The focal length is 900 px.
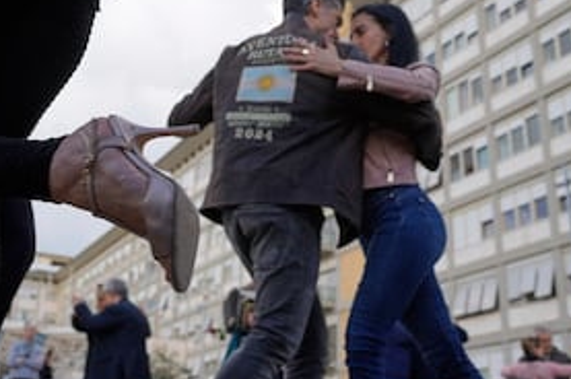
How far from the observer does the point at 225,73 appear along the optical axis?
3.64 m

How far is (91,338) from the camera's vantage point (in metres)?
8.93

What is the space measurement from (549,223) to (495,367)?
5.84 m

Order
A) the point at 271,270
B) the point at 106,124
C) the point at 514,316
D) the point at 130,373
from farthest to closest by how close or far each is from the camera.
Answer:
the point at 514,316 > the point at 130,373 > the point at 271,270 > the point at 106,124

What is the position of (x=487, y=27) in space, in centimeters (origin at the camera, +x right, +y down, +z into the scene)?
(871, -704, 4017)

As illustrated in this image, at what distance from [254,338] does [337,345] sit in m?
42.9

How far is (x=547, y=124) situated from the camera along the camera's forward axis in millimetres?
35793

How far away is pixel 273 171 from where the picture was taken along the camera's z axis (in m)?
3.31

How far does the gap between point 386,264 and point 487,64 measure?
37813mm

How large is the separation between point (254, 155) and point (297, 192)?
25cm

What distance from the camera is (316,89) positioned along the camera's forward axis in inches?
137

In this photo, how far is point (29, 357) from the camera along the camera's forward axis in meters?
10.5

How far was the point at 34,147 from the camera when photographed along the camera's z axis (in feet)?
4.38

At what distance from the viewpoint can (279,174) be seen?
330 centimetres

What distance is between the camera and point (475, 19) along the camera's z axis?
4107 centimetres

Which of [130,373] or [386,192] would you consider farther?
[130,373]

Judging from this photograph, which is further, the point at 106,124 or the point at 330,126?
the point at 330,126

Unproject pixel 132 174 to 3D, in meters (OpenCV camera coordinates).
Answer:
(-0.22, -0.02, 1.30)

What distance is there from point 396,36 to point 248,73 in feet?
2.09

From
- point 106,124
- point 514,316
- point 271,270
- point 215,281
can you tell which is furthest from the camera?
point 215,281

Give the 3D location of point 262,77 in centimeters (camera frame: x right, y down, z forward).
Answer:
(-9, -44, 353)

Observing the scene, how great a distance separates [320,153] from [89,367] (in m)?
6.12

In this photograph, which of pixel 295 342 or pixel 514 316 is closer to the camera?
pixel 295 342
